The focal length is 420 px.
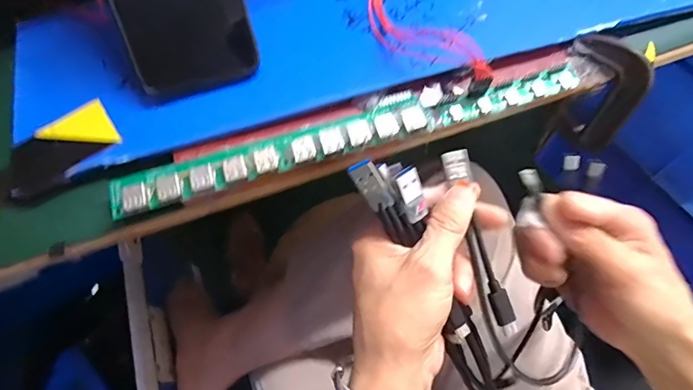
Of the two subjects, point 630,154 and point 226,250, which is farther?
point 226,250

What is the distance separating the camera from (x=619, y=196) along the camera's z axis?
2.017ft

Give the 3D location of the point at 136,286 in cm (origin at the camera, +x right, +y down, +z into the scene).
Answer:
(-24.9, 10.8, 50.0)

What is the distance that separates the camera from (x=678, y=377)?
242 millimetres

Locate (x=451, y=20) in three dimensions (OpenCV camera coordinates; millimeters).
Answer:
(74, -123, 299)

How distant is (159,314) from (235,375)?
4.83 inches

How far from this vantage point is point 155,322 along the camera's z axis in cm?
50.5

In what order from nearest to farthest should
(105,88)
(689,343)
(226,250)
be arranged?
(689,343), (105,88), (226,250)

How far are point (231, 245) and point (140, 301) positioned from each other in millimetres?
427

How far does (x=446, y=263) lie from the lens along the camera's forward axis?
214 millimetres

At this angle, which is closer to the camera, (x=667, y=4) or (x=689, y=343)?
(x=689, y=343)

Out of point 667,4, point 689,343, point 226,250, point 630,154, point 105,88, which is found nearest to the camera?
point 689,343

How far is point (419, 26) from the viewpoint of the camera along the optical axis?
0.297 meters

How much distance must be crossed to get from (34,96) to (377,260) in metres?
0.252

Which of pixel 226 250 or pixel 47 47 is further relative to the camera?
pixel 226 250

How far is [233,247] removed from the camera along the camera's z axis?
0.924 m

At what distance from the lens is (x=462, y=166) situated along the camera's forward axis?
0.240 meters

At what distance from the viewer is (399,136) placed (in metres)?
0.268

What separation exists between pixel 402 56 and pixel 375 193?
0.384 feet

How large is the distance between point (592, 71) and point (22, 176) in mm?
378

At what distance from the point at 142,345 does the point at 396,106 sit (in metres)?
0.394

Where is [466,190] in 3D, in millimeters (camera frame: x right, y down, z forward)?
(66, -2, 230)

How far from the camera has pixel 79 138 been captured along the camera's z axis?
0.270 meters
